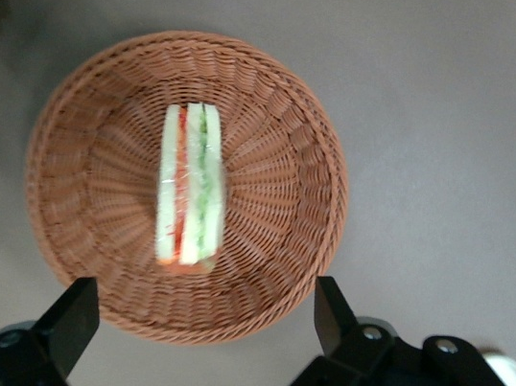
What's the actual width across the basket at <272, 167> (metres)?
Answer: Approx. 0.289 metres.
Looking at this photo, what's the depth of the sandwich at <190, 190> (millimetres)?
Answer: Approx. 306 millimetres.
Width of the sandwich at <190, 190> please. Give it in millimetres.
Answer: Approx. 57 millimetres.
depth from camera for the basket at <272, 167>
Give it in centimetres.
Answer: Approx. 37.7 centimetres.
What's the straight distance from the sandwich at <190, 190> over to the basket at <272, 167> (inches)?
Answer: Approx. 4.0 inches.
